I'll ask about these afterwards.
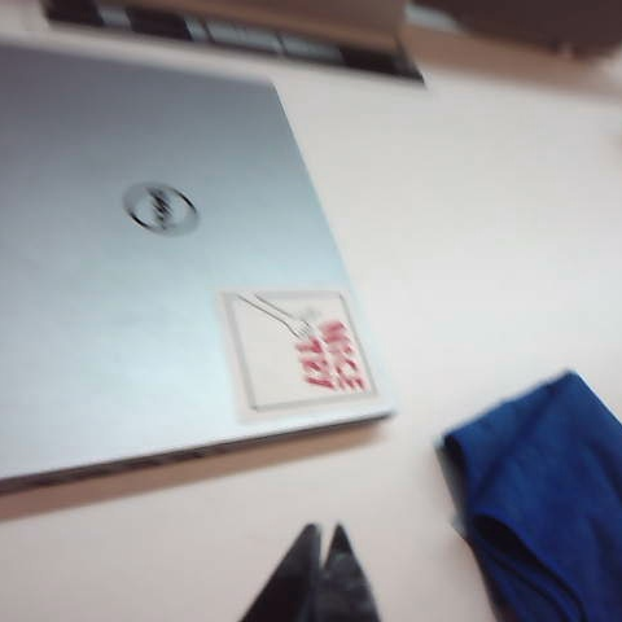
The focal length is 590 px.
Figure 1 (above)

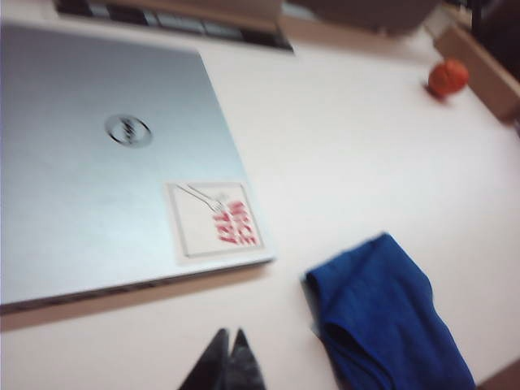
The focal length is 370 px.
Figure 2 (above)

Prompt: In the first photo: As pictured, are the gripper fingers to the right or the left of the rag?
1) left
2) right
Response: 1

